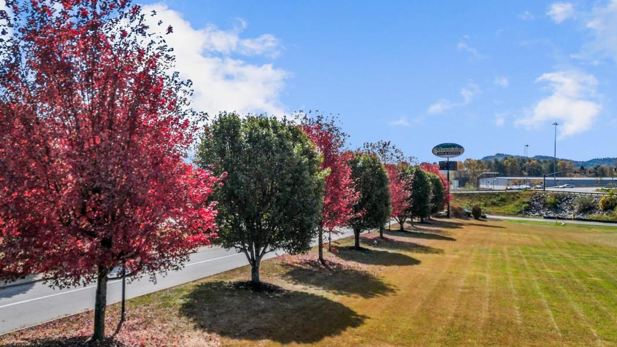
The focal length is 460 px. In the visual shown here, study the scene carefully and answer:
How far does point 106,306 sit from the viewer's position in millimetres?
16957

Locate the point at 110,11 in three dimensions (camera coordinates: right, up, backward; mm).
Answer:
(-5049, 4147, -11359)

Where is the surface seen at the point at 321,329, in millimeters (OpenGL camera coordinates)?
(433, -5553, -16676)

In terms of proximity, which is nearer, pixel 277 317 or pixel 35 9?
pixel 35 9

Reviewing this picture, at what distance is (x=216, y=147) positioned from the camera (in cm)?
2071

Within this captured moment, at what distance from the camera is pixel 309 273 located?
87.5 ft

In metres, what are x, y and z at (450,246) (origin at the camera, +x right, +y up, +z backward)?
(13.66, -7.10, -46.50)

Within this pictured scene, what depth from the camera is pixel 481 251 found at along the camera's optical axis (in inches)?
1690

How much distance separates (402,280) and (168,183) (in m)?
19.0

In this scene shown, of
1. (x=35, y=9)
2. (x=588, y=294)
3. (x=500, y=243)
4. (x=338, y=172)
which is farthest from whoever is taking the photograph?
(x=500, y=243)

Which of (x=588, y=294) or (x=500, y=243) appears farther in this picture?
(x=500, y=243)

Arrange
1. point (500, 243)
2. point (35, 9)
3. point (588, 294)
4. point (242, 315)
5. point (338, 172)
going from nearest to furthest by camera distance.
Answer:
point (35, 9) → point (242, 315) → point (588, 294) → point (338, 172) → point (500, 243)

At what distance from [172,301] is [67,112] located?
9.54m

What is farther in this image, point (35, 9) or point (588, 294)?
point (588, 294)

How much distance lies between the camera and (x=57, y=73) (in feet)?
35.0

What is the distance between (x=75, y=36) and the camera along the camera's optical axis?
35.9 feet

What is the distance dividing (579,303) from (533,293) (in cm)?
239

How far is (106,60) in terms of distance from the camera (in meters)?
11.1

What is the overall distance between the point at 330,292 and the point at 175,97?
1403 centimetres

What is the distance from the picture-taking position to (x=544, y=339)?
673 inches

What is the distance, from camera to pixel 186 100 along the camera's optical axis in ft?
40.1

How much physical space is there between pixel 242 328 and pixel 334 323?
3669 mm

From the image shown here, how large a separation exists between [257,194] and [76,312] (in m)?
8.83
